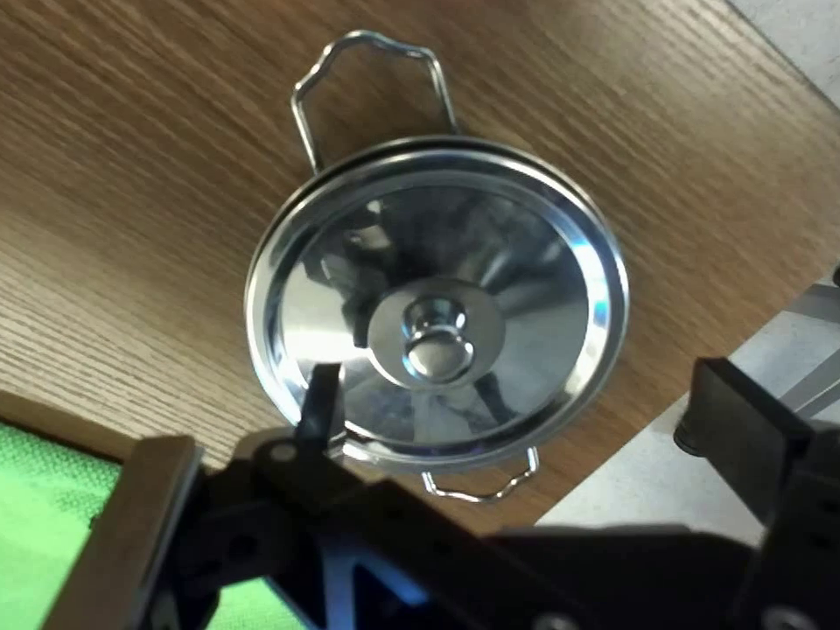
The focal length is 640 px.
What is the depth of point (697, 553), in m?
0.092
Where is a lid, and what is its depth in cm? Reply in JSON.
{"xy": [436, 278], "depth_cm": 16.4}
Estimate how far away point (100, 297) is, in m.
0.197
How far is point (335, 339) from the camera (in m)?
0.176
